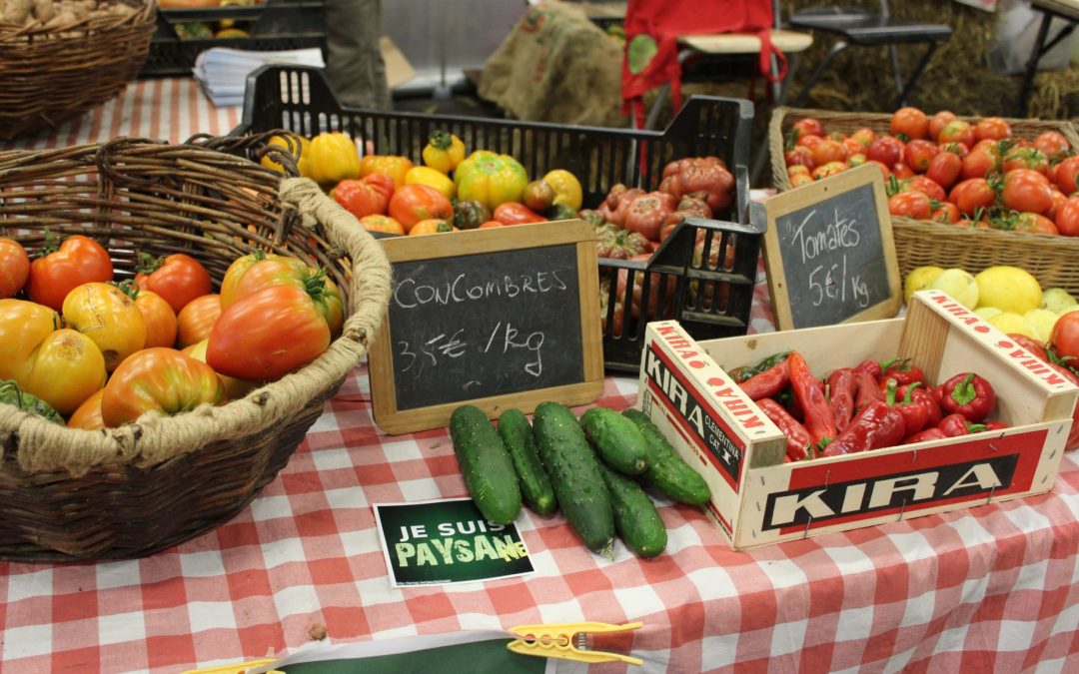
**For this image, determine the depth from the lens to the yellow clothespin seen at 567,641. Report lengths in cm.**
about 105.0 centimeters

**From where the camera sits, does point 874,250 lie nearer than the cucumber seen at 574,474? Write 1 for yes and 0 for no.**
0

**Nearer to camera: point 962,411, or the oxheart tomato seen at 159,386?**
the oxheart tomato seen at 159,386

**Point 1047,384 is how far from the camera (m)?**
about 1.184 meters

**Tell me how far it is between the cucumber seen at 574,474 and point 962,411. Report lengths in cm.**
about 34.1 centimeters

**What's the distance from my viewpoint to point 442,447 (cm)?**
about 125.9 centimeters

